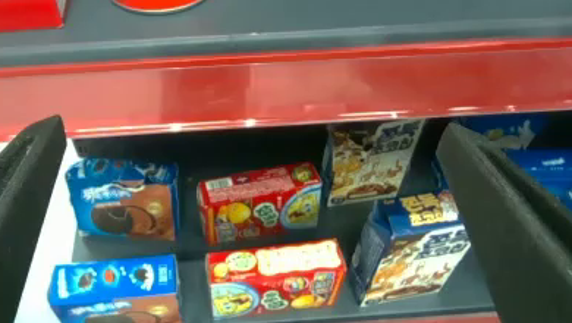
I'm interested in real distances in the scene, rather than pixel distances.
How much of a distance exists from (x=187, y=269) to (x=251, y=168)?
0.161 metres

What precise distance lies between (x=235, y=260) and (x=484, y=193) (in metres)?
0.458

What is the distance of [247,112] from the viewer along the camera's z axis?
268 millimetres

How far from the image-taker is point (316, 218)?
68.2 cm

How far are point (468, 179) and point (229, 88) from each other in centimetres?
16.1

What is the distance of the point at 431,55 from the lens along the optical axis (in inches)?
10.73

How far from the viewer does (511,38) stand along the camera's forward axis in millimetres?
285

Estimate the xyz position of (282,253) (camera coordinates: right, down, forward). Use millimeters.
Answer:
(-6, 107, 565)

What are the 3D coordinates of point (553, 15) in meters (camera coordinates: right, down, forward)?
(0.149, -0.083, 0.295)

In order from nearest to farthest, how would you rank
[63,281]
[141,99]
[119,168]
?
[141,99]
[63,281]
[119,168]

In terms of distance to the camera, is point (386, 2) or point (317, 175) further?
point (317, 175)

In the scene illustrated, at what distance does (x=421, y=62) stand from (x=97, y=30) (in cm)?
18.0

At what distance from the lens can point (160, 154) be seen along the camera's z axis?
2.117ft

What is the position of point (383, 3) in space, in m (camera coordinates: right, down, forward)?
(0.056, -0.092, 0.292)

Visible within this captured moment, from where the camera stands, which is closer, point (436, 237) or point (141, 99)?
point (141, 99)

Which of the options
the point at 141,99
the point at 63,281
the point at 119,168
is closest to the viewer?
the point at 141,99

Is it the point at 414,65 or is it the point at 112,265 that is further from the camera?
the point at 112,265

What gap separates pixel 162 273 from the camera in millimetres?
516

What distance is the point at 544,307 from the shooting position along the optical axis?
96 mm

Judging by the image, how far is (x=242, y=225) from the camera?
0.644 m

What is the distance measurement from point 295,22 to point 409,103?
7.9 centimetres

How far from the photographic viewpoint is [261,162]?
66.8 centimetres

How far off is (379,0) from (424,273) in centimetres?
38.7
